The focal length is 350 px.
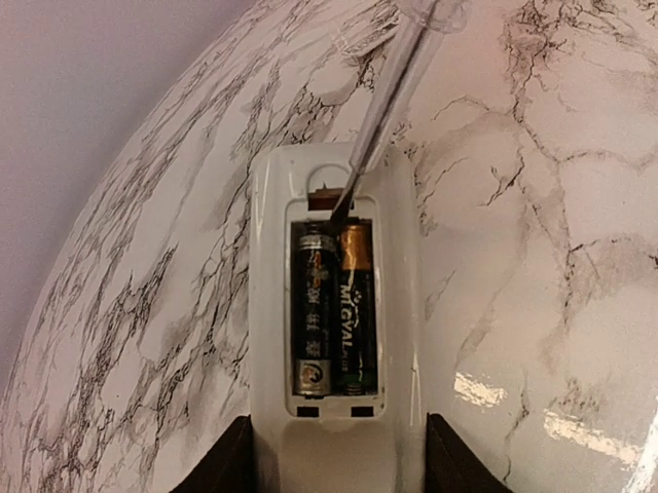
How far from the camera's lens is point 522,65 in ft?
0.49

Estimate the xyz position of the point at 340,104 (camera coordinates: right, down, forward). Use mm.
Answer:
(3, -94, 206)

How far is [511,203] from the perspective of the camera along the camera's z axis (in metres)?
0.12

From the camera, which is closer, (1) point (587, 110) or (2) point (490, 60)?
(1) point (587, 110)

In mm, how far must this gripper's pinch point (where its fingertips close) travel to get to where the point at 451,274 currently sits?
68

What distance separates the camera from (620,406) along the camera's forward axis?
7.4cm

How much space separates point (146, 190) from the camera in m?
0.30

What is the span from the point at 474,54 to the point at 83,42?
53.1 centimetres

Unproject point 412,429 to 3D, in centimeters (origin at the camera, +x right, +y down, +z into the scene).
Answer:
(2.0, 4.4, 7.9)

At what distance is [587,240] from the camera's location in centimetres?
10.1

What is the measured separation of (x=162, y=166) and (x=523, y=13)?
0.33 metres

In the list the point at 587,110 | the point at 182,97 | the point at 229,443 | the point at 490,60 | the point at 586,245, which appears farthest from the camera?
the point at 182,97

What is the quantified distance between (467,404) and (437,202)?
0.08m

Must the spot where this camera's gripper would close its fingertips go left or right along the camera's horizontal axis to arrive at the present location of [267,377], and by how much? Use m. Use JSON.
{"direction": "left", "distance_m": 0.018}

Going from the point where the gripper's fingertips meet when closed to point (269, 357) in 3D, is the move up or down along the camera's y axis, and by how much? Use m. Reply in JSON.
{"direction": "up", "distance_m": 0.027}

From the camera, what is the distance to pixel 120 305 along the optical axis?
0.23 m

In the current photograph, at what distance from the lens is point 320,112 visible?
21.2 centimetres

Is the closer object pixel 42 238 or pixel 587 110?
pixel 587 110

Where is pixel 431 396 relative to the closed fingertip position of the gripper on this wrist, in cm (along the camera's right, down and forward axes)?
(3.1, -0.5, 1.3)

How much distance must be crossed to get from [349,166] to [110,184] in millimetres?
418

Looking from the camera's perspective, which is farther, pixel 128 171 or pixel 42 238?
pixel 42 238

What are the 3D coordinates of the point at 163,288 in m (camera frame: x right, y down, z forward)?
(-0.112, 0.022, 0.207)

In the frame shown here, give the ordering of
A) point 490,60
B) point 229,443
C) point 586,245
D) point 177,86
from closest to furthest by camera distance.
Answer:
point 229,443, point 586,245, point 490,60, point 177,86

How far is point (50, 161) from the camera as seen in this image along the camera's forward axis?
1.244 ft

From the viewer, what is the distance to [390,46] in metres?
0.21

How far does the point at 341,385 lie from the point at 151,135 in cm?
41.9

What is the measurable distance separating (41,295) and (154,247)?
12.67 inches
